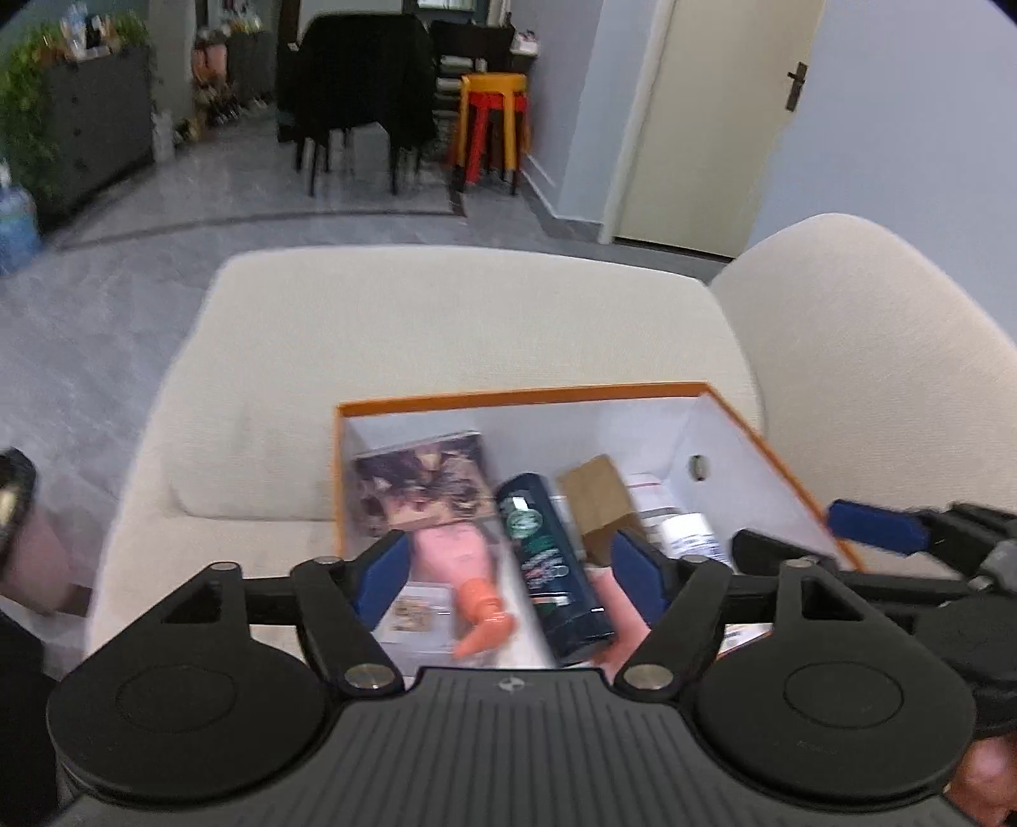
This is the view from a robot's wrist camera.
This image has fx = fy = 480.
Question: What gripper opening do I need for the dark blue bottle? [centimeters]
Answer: 3.5 cm

